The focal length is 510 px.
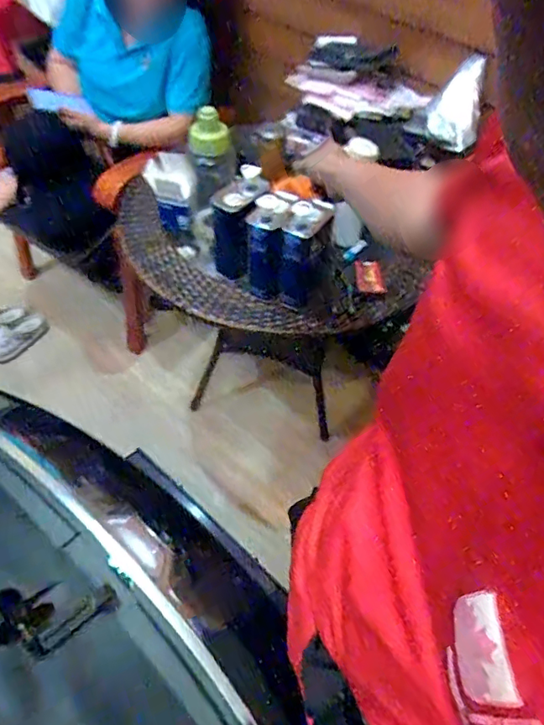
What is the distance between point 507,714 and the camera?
0.20 metres

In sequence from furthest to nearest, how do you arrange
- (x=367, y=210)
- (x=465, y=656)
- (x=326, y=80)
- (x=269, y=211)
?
(x=326, y=80)
(x=367, y=210)
(x=269, y=211)
(x=465, y=656)

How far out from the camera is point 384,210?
1176 mm

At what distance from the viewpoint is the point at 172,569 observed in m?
0.80

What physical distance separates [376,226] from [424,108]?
331 mm

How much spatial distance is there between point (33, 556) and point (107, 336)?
4.646 ft

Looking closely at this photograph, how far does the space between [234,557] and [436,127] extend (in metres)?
1.07

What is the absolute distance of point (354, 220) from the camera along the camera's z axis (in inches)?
45.25

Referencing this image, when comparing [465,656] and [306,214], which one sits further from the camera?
[306,214]

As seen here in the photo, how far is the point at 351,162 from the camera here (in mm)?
1087

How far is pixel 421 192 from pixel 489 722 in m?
1.16

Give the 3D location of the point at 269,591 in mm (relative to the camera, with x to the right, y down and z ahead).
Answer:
(-5, 374, 836)

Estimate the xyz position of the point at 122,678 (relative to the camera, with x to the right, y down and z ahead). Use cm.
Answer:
(-19.0, 40.4, 65.5)

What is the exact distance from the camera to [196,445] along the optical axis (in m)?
1.76

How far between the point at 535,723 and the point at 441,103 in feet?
4.37

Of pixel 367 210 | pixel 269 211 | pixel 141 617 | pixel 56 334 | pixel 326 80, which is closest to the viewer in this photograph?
pixel 141 617

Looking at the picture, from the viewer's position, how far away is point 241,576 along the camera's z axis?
32.72 inches

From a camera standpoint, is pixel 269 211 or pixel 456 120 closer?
pixel 269 211

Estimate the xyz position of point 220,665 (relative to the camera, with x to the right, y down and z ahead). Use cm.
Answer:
(-7.2, 42.0, 71.1)

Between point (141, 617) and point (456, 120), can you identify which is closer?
point (141, 617)

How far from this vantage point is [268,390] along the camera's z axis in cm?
182.0

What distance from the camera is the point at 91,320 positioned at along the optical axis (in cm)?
201.7

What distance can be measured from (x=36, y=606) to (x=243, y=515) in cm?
108.4
